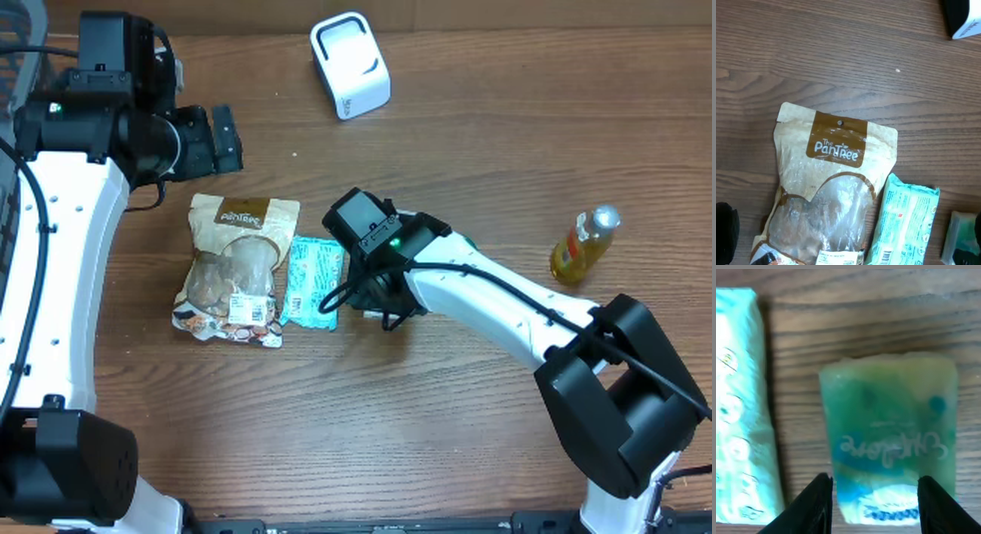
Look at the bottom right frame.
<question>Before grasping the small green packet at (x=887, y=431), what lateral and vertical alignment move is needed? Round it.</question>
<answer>right 0.00 m and up 0.02 m</answer>
